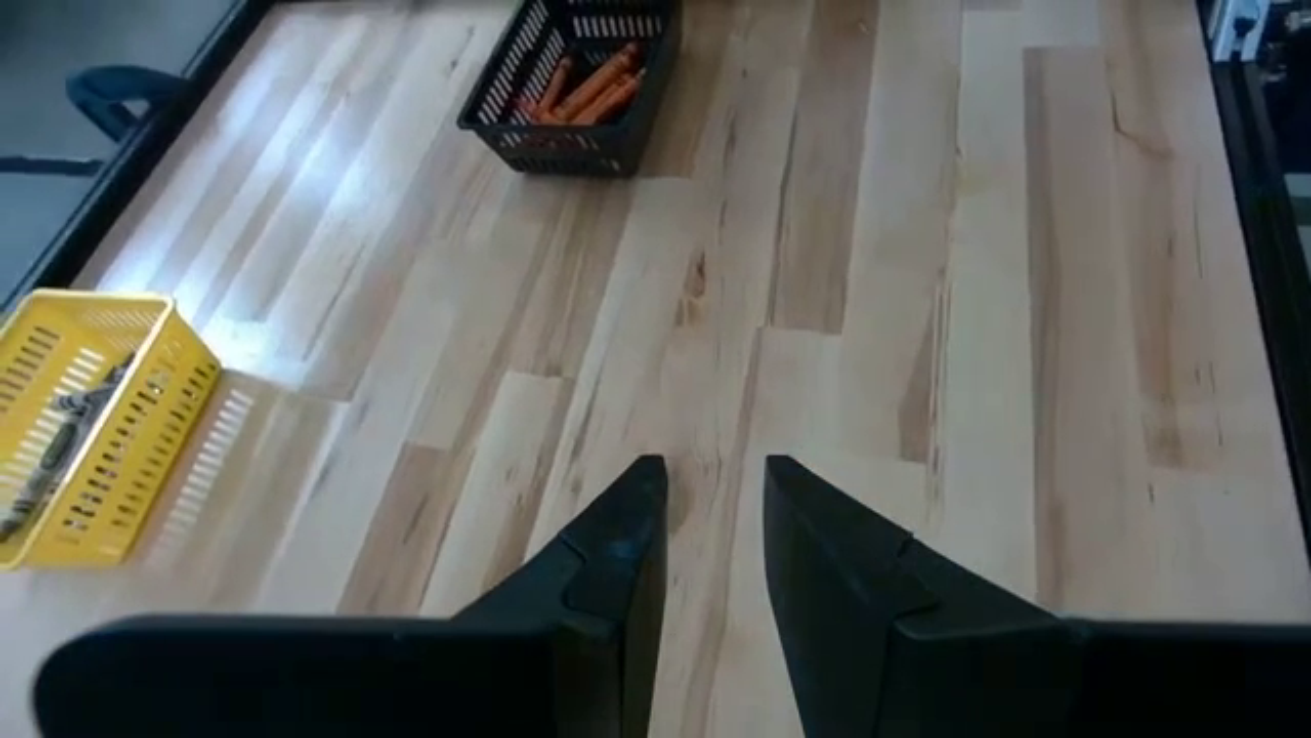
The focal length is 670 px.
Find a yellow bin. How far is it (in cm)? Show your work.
Location: (74, 331)
Edge pixels: (110, 296), (110, 564)
Apparent size = 564 - 296 = 268 px
True size ~ 15.2 cm
Distance = focal length * true size / apparent size = 670 * 15.2 / 268 = 38.0 cm
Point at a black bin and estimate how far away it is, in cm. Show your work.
Location: (547, 152)
Edge pixels: (476, 88), (664, 88)
Apparent size = 664 - 476 = 188 px
True size ~ 11.7 cm
Distance = focal length * true size / apparent size = 670 * 11.7 / 188 = 41.7 cm
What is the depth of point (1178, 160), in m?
0.35
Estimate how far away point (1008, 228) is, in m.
0.35
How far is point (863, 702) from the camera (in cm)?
6.5
